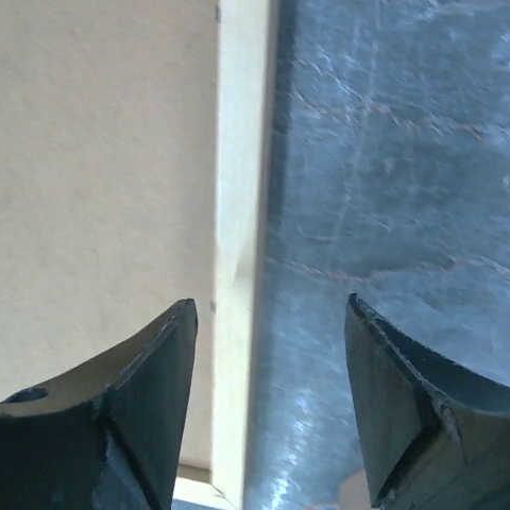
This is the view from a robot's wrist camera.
What's the lateral misalignment of the brown board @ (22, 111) relative to the jaws? Answer in millimetres. Number only. Positive means right.
Answer: -94
How far is the brown board from me, looking through this camera? Answer in millimetres. Number only.
Answer: 173
